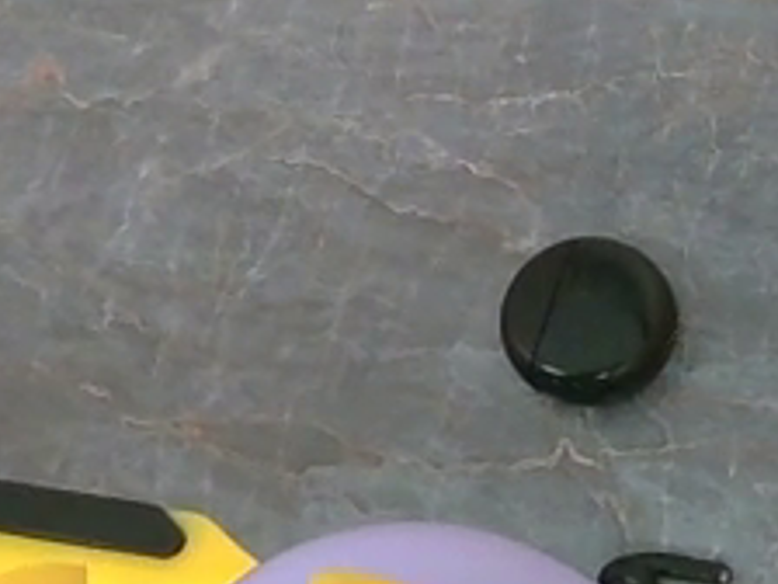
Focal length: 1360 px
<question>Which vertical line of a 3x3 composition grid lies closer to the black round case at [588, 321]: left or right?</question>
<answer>right</answer>
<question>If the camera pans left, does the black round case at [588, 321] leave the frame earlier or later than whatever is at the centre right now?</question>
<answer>earlier</answer>
